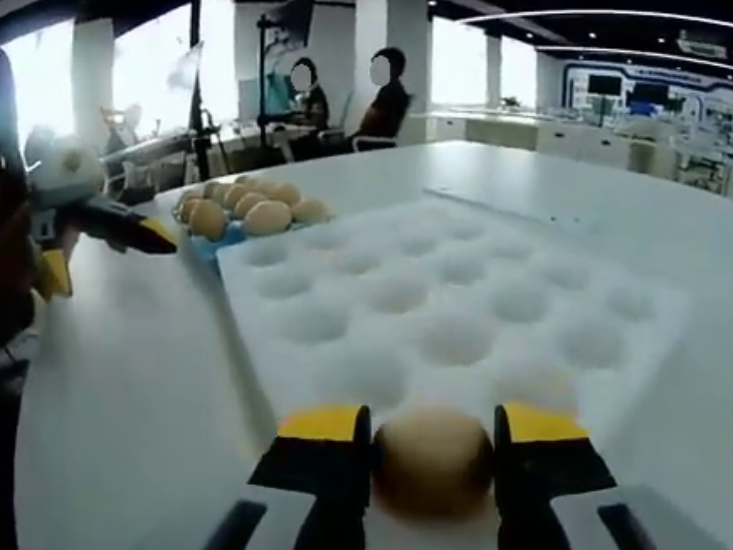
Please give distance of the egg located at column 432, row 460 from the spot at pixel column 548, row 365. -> 8.5 cm
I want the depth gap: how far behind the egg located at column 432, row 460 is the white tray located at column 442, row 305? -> 11.2 cm
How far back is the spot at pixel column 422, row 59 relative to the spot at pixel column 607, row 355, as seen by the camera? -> 409.5 cm
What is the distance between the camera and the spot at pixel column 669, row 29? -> 309.4 cm
